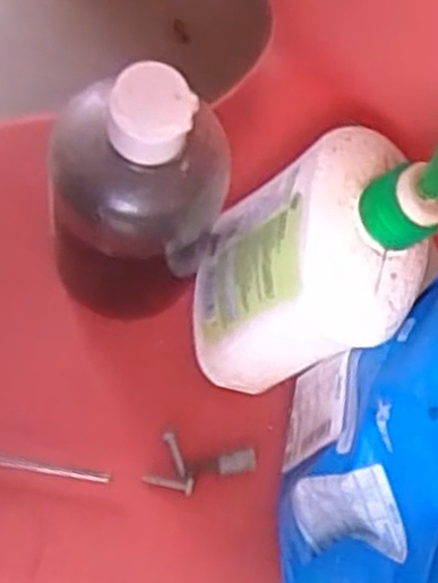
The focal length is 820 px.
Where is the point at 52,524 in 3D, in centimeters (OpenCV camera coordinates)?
(-7.9, 11.0, 38.7)

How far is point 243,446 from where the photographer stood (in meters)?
0.408

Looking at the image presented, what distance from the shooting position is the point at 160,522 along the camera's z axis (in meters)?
0.391

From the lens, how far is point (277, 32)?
0.405m

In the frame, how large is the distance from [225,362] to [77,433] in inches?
3.29

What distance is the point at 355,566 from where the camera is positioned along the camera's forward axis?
323mm

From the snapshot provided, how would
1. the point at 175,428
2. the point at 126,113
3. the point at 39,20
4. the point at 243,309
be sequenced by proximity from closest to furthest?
the point at 126,113, the point at 243,309, the point at 175,428, the point at 39,20

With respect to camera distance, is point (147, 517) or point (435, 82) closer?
point (435, 82)

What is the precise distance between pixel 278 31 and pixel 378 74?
0.066m

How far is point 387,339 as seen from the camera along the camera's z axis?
0.333 meters

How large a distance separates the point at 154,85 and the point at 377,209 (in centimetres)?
9.5

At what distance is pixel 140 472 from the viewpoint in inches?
15.82

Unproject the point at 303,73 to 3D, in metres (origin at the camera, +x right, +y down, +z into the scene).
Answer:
(0.042, -0.106, 0.406)

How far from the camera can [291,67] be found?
410mm

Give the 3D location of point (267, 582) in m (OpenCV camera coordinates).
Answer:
(0.023, 0.136, 0.378)

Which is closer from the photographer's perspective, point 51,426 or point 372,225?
point 372,225

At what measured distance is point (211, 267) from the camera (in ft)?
1.335

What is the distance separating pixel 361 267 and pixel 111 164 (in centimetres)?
10.5

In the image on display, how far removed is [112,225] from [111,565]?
161 mm

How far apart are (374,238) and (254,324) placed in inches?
2.89

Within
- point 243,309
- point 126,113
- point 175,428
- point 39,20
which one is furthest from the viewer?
point 39,20

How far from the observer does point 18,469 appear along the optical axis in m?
0.394

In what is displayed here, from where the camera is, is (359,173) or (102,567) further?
(102,567)
